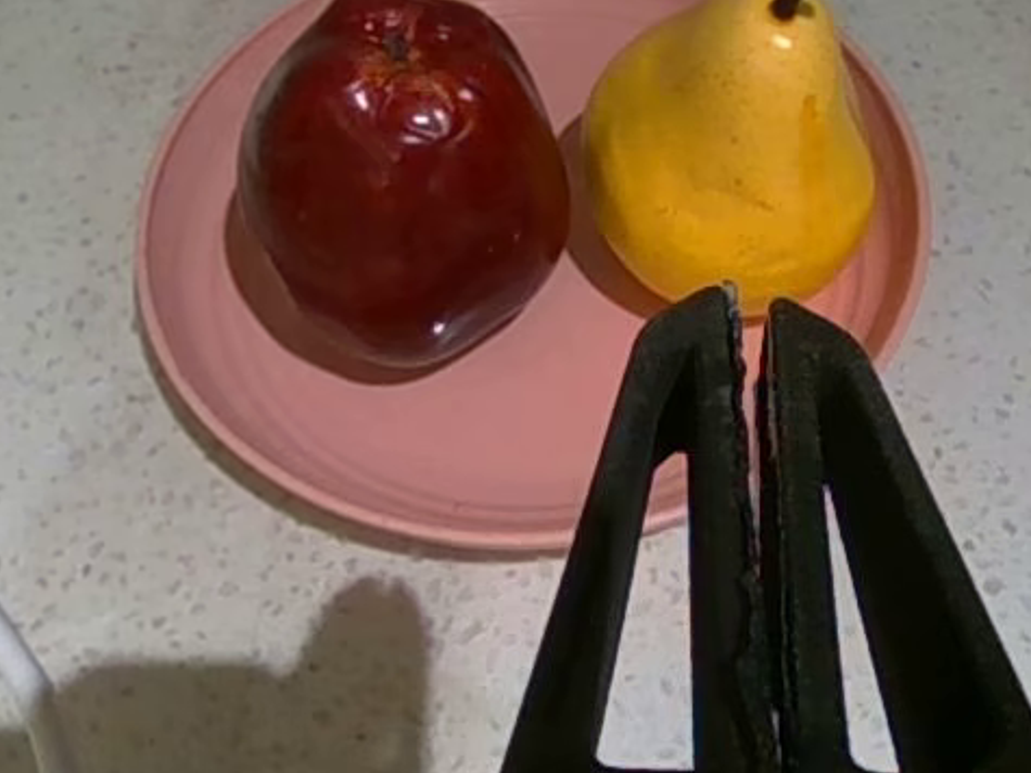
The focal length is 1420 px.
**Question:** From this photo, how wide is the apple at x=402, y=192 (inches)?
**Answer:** 2.8 inches

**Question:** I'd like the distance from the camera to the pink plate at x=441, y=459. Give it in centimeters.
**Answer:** 35.0 centimeters

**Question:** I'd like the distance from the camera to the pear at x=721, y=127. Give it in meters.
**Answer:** 0.316 meters

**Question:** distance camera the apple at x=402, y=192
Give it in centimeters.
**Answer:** 30.3 centimeters

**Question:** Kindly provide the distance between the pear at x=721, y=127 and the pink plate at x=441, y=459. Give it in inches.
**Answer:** 4.2 inches

